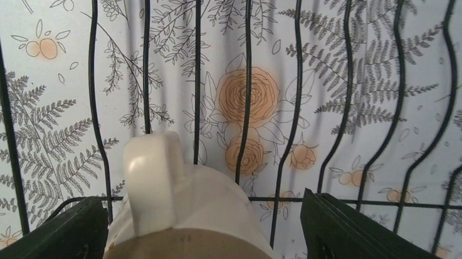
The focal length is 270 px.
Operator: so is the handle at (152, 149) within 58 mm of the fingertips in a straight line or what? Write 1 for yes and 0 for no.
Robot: 1
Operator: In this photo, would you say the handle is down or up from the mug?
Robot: up
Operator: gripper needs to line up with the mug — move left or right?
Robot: left
